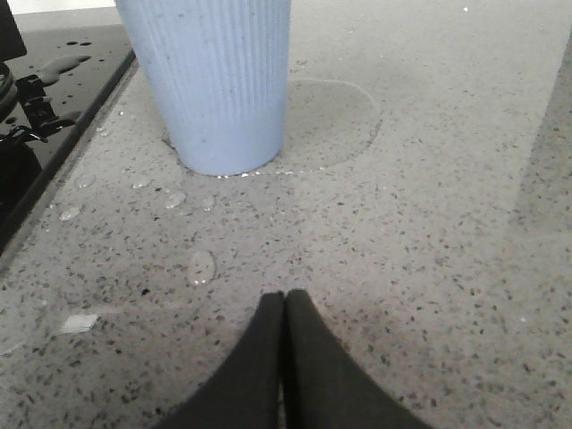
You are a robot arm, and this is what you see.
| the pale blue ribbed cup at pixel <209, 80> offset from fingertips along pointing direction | 9 centimeters |
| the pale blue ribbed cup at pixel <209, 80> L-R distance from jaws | 3 centimeters left |
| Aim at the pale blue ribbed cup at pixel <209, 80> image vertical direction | up |
